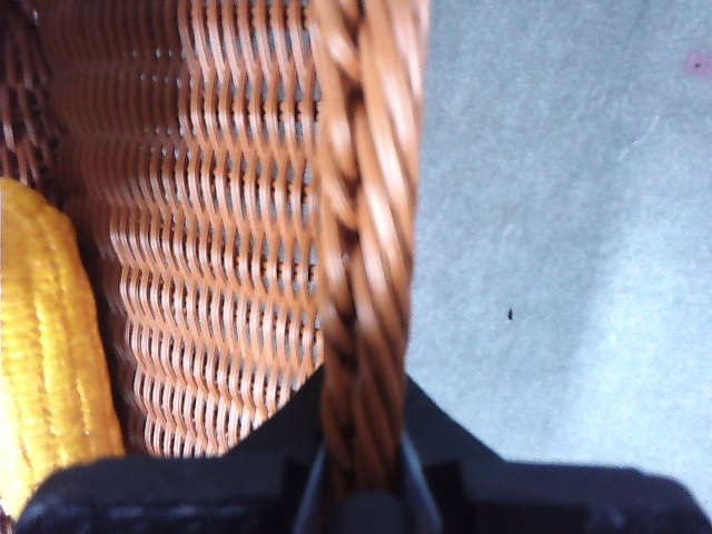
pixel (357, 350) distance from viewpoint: 8.2 centimetres.
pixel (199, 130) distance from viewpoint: 16.5 centimetres.
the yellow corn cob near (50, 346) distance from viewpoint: 17.3 centimetres.
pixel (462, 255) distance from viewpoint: 25.3 centimetres.
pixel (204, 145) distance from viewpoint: 16.6 centimetres.
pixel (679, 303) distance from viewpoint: 23.1 centimetres.
